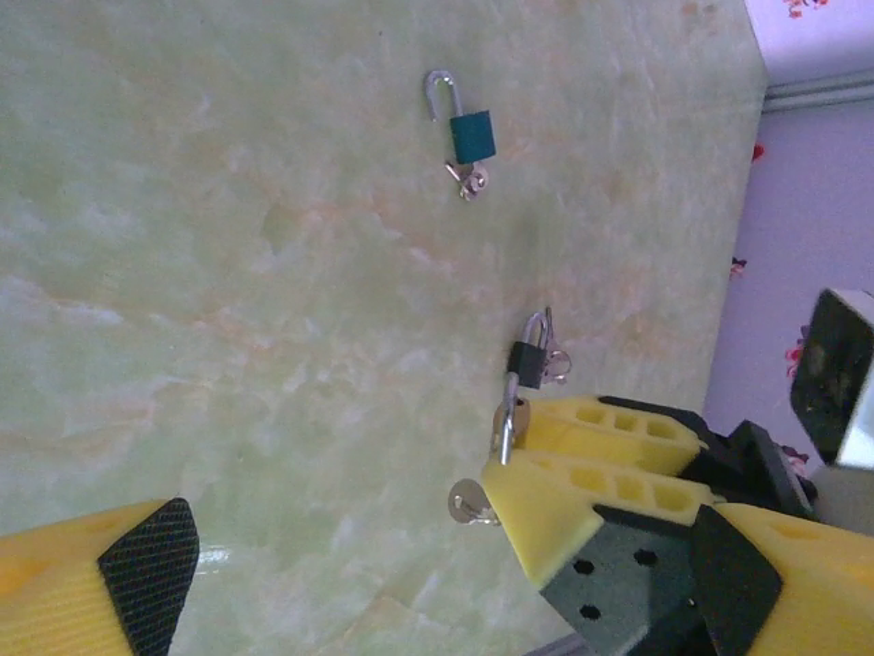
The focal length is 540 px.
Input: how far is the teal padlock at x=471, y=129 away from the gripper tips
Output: I'd put it at 23.4 cm.
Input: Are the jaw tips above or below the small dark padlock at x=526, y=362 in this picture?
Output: The jaw tips appear below the small dark padlock at x=526, y=362 in the picture.
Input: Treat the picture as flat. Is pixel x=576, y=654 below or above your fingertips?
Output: In the picture, pixel x=576, y=654 is below the fingertips.
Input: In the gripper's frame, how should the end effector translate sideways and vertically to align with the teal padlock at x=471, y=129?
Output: To center the teal padlock at x=471, y=129 on the tool axis, the gripper moves 1.3 cm to the right and 2.6 cm up.
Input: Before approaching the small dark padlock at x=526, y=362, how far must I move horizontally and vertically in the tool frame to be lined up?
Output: Go 5.3 cm to the right and 11.8 cm down.
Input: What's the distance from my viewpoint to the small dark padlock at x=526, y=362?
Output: 35.0 cm or so.
